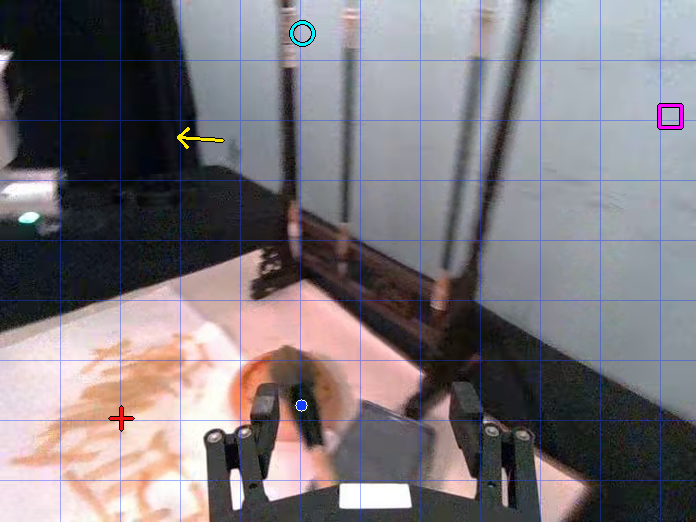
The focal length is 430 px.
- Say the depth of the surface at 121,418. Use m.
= 0.374
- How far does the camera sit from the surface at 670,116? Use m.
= 0.331
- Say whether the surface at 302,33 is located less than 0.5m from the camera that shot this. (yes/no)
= no
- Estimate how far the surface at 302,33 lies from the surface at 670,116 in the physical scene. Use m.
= 0.506
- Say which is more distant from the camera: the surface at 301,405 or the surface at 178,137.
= surface at 178,137
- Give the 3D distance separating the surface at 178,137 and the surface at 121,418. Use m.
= 0.852
